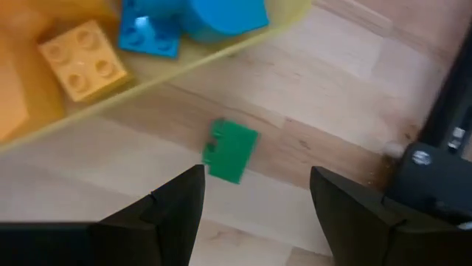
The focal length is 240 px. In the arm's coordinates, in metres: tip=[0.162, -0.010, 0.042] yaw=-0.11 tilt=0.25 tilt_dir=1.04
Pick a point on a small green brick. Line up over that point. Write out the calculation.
Small green brick: at (230, 151)
Where the gripper would land: (250, 161)
Offset right in the picture ≈ -0.012 m
Offset up in the picture ≈ 0.007 m
Picture right, in the arm's axes = (cos(yaw), sin(yaw)) = (cos(-0.11), sin(-0.11)) = (0.994, -0.110)
Picture up, in the arm's axes = (-sin(yaw), cos(yaw)) = (0.110, 0.994)
Move = offset right × picture right + offset up × picture up = -0.012 × (0.994, -0.110) + 0.007 × (0.110, 0.994) = (-0.011, 0.008) m
New position = tip + move = (0.162, -0.010) + (-0.011, 0.008) = (0.151, -0.002) m
Distance to move = √((-0.011)² + 0.008²) = 0.014 m
Lined up before the move (within 0.02 m)? 0.014 < 0.02, so yes
